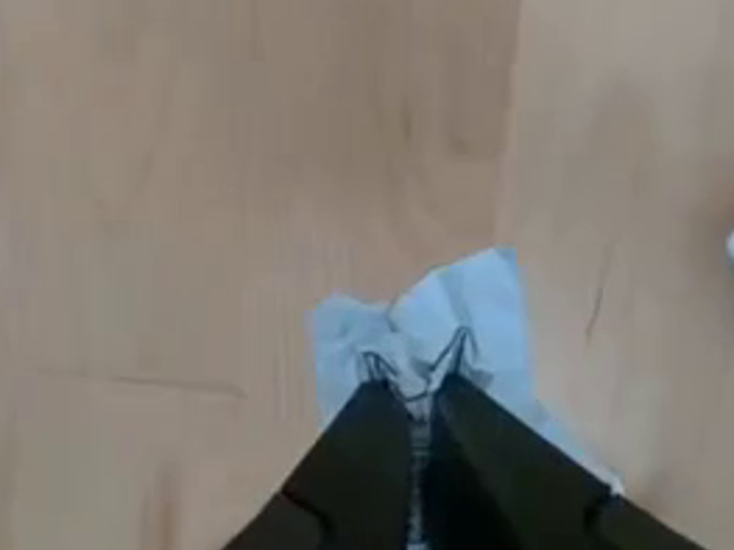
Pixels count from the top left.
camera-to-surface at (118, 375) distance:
0.183 m
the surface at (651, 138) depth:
0.161 m
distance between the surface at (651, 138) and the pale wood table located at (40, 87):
0.112 m
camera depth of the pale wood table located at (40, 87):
0.165 m
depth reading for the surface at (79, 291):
0.178 m
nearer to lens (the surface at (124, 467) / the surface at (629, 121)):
the surface at (629, 121)
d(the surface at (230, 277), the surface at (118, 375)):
0.033 m
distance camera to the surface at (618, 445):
0.180 m
